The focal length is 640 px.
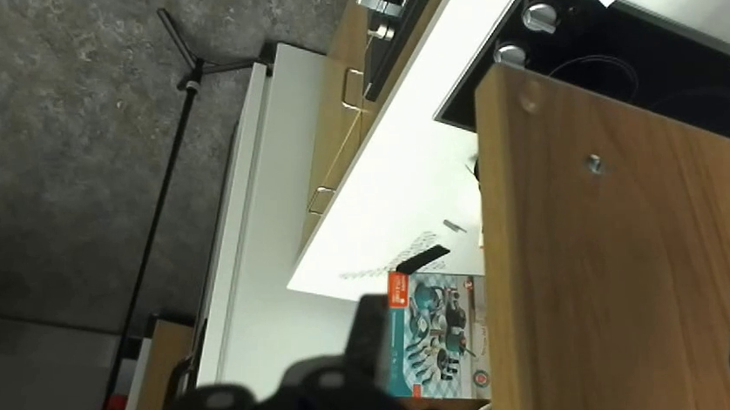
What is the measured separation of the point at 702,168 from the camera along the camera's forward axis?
23.8cm

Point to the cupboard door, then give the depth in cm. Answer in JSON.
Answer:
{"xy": [658, 270], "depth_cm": 20.3}

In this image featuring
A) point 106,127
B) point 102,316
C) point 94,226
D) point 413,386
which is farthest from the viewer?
point 102,316

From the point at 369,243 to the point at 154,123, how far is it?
155.4 centimetres

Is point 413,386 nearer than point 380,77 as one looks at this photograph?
No

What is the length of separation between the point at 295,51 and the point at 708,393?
6.680ft

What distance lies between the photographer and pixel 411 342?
1.320m

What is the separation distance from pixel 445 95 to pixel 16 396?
411.3 centimetres

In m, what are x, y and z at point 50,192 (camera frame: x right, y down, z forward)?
(-1.414, -0.050, 3.084)

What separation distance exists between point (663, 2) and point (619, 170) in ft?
2.252

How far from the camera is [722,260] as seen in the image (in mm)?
215

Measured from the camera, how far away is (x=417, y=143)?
1061 mm

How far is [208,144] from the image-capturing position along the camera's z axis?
8.687ft

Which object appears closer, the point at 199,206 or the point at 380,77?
the point at 380,77

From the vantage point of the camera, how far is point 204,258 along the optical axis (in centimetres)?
342.2

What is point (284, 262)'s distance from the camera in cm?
161.5

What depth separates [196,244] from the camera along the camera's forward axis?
3.295 m

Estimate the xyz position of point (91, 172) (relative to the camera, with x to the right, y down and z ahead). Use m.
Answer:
(-1.170, -0.134, 2.912)

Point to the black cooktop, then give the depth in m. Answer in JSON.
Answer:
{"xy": [673, 78], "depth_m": 0.895}
